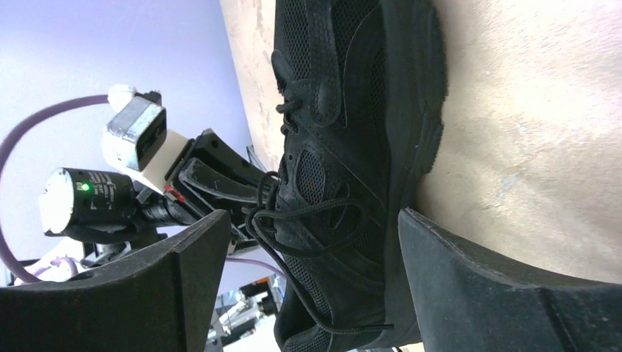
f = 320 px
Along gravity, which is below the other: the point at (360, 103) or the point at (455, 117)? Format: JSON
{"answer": "point at (455, 117)"}
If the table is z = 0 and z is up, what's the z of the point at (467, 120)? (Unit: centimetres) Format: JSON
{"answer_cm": 0.0}
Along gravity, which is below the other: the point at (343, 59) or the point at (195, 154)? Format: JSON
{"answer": "point at (343, 59)"}
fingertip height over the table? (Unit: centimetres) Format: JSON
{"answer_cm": 8.5}
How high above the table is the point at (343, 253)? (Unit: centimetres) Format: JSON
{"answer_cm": 6.5}
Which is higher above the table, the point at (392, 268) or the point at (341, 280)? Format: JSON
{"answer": "point at (341, 280)"}
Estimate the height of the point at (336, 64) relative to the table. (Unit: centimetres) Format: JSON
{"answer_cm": 5.6}
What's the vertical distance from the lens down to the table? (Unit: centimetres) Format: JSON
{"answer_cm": 12.6}
